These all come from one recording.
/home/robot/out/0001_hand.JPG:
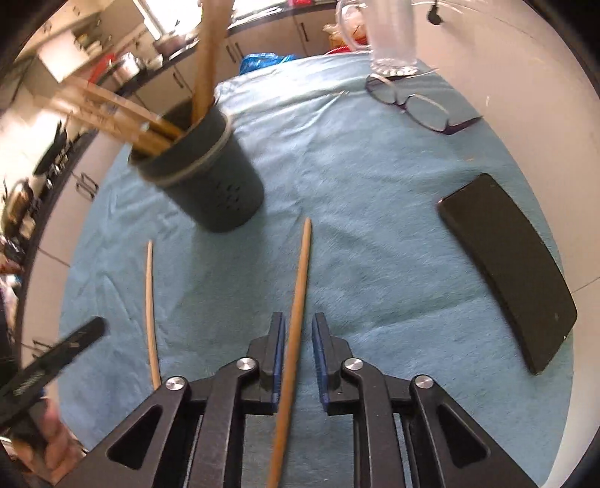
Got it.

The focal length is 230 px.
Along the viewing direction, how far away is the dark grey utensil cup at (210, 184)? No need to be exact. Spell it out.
fifteen centimetres
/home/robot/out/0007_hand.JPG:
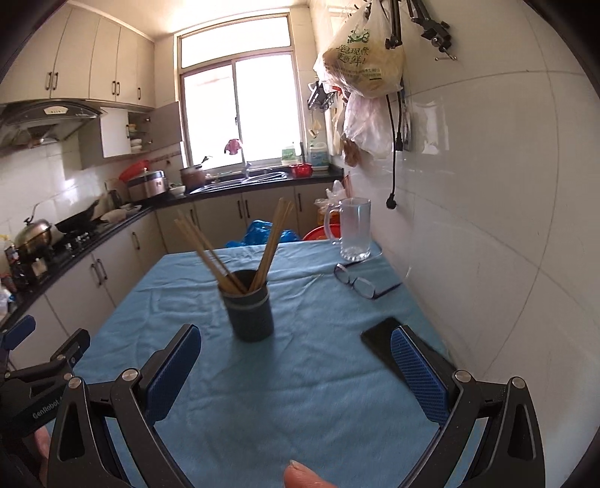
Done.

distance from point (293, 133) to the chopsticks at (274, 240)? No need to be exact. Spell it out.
one hundred ninety-one centimetres
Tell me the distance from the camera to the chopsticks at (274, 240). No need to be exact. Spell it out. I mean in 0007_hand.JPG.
thirty-four centimetres
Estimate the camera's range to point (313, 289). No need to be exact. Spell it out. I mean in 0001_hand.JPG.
sixteen centimetres
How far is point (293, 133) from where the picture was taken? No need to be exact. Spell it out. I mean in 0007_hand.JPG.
one hundred eighty-eight centimetres
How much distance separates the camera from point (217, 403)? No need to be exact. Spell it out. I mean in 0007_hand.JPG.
twenty-six centimetres
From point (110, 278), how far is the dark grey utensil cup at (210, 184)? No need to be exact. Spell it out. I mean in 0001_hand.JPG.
twenty-one centimetres
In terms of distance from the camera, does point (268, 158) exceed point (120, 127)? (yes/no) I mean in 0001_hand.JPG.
yes
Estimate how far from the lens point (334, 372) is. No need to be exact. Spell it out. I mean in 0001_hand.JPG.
seven centimetres
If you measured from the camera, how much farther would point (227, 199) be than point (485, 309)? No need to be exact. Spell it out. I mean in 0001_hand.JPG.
five centimetres
